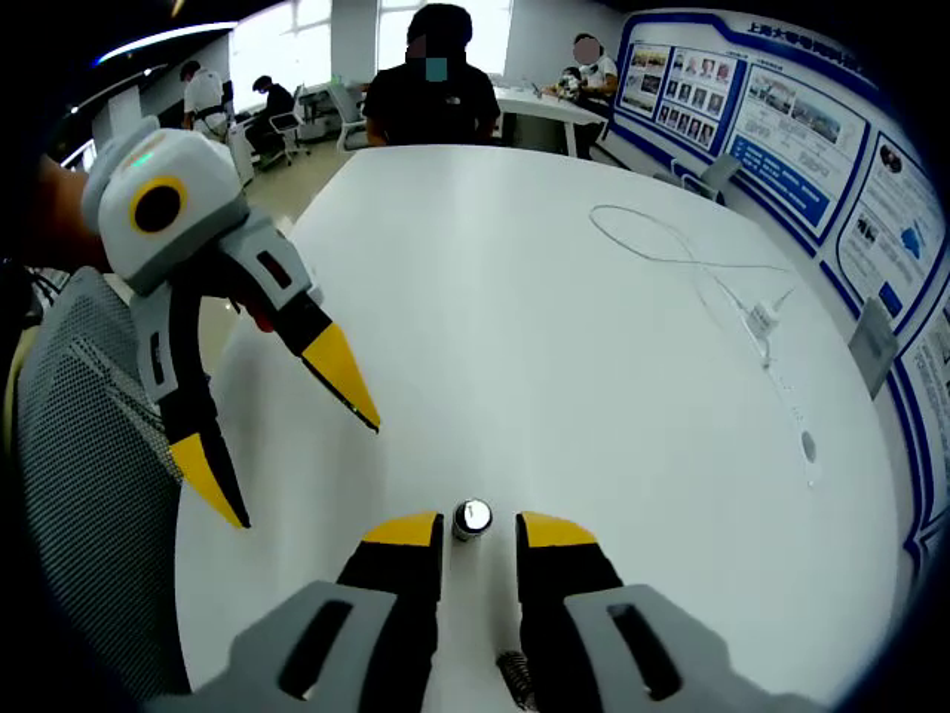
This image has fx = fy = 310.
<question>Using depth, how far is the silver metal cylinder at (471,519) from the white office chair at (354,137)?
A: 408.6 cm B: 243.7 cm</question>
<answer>B: 243.7 cm</answer>
